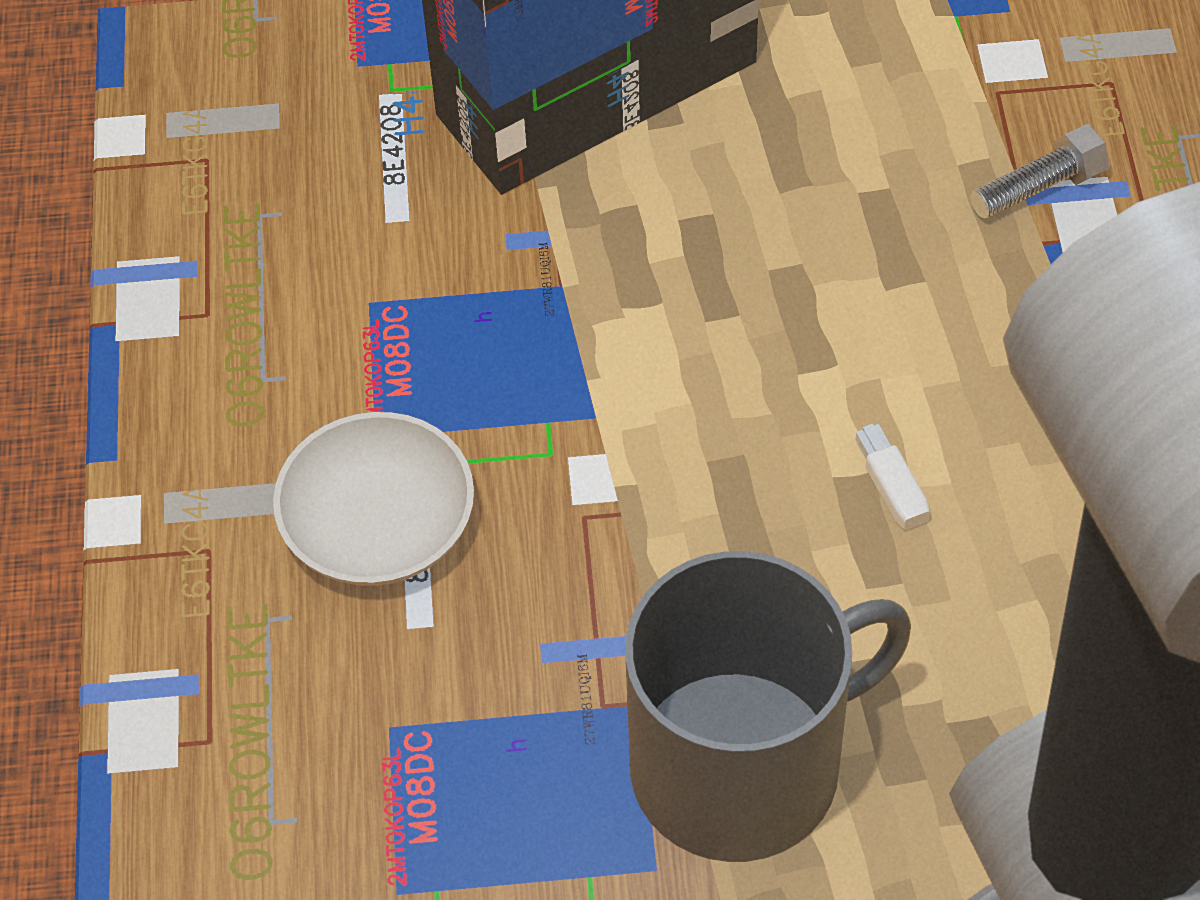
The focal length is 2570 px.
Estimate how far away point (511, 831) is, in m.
1.11
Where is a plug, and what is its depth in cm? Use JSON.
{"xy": [893, 478], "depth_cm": 119.0}
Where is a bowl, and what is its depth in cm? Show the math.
Pixel: (373, 498)
Edge pixels: (307, 564), (440, 431)
Apparent size = sqrt((440 - 307)^2 + (564 - 431)^2) = 188 px
Actual size: about 8.9 cm
Depth = focal length * actual size / apparent size = 2570 * 8.9 / 188 = 121.7 cm
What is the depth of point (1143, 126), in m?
1.32
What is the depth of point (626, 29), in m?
1.26
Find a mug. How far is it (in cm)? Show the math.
Pixel: (744, 685)
Edge pixels: (625, 647), (840, 750)
Apparent size = sqrt((840 - 625)^2 + (750 - 647)^2) = 238 px
Actual size: about 10.1 cm
Depth = focal length * actual size / apparent size = 2570 * 10.1 / 238 = 109.1 cm
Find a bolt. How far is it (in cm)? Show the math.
Pixel: (1041, 174)
Edge pixels: (974, 207), (1105, 142)
Apparent size = sqrt((1105 - 974)^2 + (207 - 142)^2) = 146 px
Actual size: about 7.4 cm
Depth = focal length * actual size / apparent size = 2570 * 7.4 / 146 = 130.3 cm
